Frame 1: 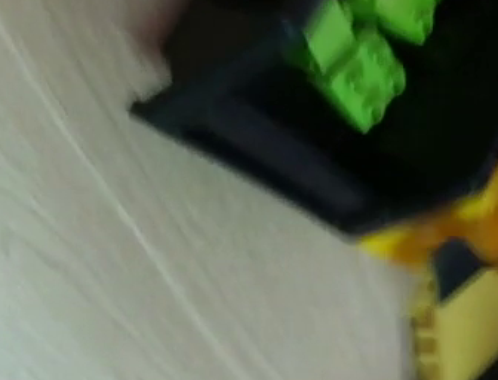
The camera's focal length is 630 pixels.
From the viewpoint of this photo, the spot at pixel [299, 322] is 31 cm away.
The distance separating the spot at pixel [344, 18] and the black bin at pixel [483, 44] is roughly 7 cm.
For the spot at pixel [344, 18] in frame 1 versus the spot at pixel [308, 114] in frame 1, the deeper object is the spot at pixel [308, 114] in frame 1.
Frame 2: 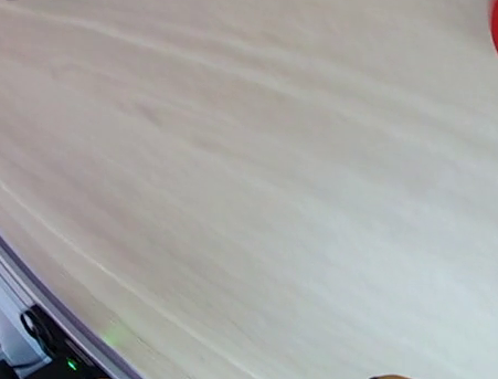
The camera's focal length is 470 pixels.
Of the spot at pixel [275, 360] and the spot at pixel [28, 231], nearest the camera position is the spot at pixel [275, 360].
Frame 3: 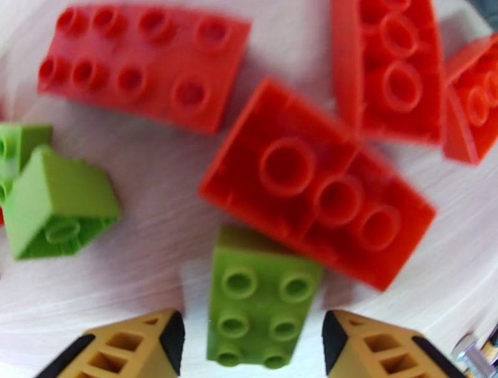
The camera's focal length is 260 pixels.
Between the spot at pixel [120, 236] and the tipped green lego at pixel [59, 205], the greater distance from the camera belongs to the spot at pixel [120, 236].
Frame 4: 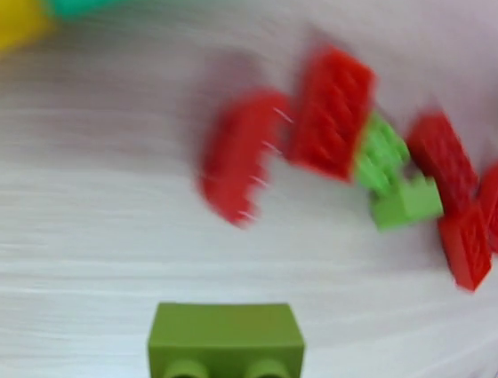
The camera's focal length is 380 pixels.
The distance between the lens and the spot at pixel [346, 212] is 21 cm.
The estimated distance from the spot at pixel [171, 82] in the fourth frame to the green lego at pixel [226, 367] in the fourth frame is 14 cm.
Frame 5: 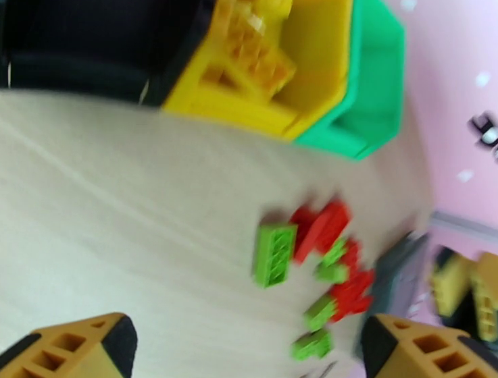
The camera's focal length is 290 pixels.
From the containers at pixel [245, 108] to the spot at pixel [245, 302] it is 21 cm.
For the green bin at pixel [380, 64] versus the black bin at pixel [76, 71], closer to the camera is the black bin.
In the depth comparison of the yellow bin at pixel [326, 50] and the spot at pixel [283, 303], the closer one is the yellow bin at pixel [326, 50].
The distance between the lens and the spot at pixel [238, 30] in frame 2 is 20 cm.
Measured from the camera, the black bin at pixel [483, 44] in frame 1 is 25 cm away.
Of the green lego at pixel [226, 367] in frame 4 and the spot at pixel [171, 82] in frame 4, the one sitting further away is the spot at pixel [171, 82] in frame 4.
